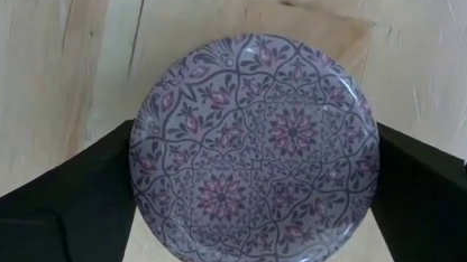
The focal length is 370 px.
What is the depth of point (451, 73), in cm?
12.6
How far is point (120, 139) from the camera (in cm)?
9.1
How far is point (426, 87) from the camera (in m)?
0.13
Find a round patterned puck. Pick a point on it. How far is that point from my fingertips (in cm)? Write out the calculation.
Where the fingertips would meet: pixel (257, 142), depth: about 10.9 cm
Round patterned puck: pixel (254, 152), depth: about 8.6 cm
Ahead = object depth - fingertip depth = 8.6 - 10.9 = -2.3 cm
Right of the fingertips: about -0.3 cm
Down from the fingertips: about -0.1 cm
Total distance = sqrt(ahead^2 + right^2 + down^2) = sqrt((-2.3)^2 + (-0.3)^2 + (-0.1)^2) = 2.3 cm
